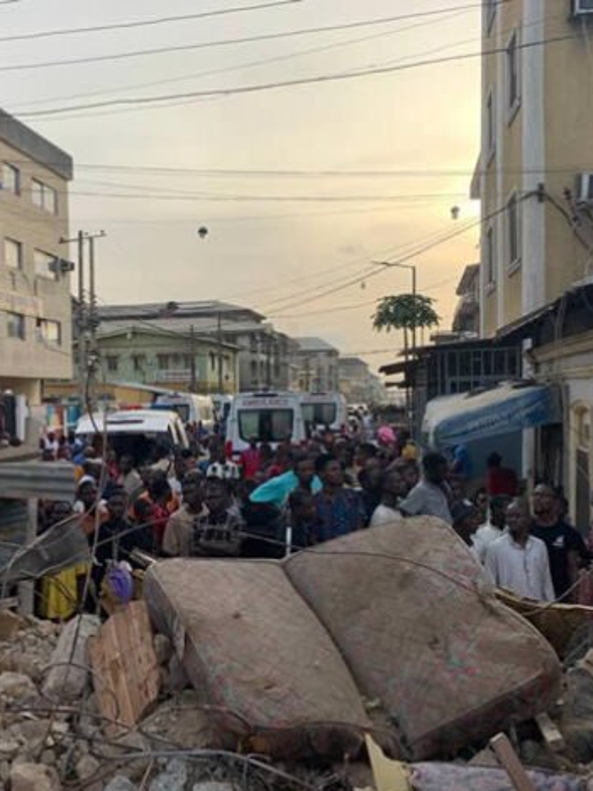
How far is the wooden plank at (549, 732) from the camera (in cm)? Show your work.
Opposite edges: (541, 712), (560, 752)
Actual size: about 20.5 cm
Size in pixels = sqrt((560 - 541)^2 + (752 - 712)^2) = 44 px
Focal length: about 880 px
Depth = focal length * actual size / size in pixels = 880 * 20.5 / 44 = 410.0 cm
